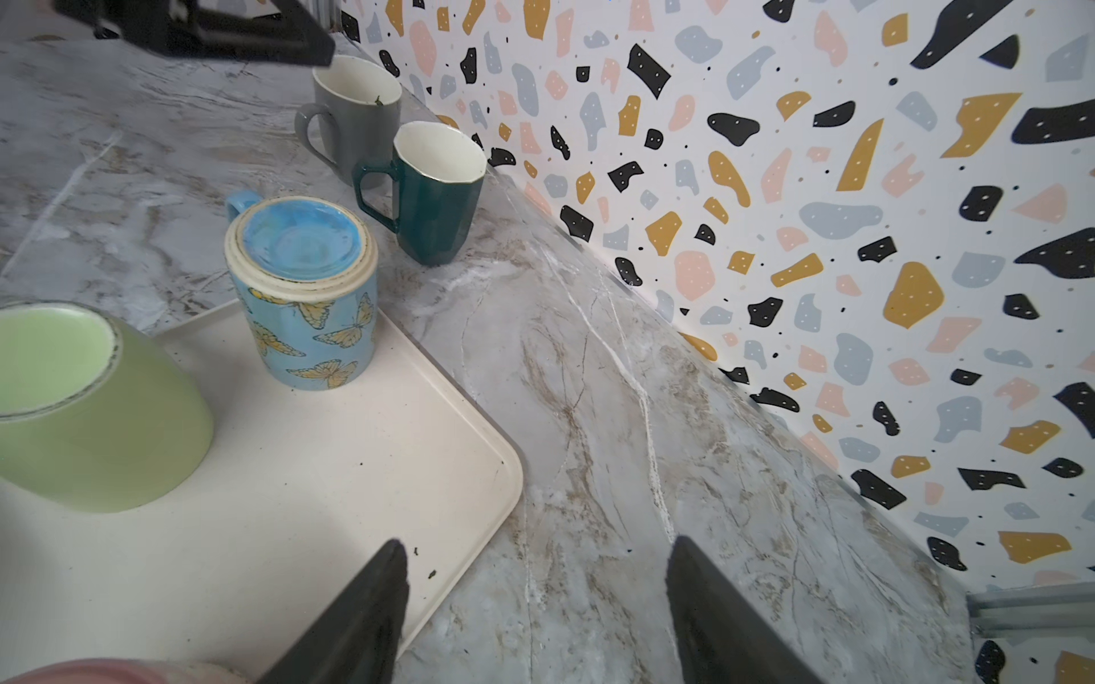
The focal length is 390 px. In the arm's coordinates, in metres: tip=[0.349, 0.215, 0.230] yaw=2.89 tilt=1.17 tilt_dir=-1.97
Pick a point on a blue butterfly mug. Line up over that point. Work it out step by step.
Blue butterfly mug: pixel (303, 297)
Going straight down, the gripper lands at: (425, 629)
Offset right in the picture ≈ -0.111 m
Offset up in the picture ≈ 0.143 m
Picture right, in the arm's axes = (cos(yaw), sin(yaw)) = (cos(2.89), sin(2.89)) = (-0.969, 0.249)
Picture up, in the arm's axes = (-sin(yaw), cos(yaw)) = (-0.249, -0.969)
Move = offset right · picture right + offset up · picture up = -0.111 · (-0.969, 0.249) + 0.143 · (-0.249, -0.969) = (0.072, -0.166) m
New position = tip + move = (0.349, 0.215) + (0.072, -0.166) = (0.421, 0.049) m
Length of the move = √(0.072² + (-0.166)²) = 0.181 m
Lined up before the move (within 0.02 m)? 0.181 ≥ 0.02, so no
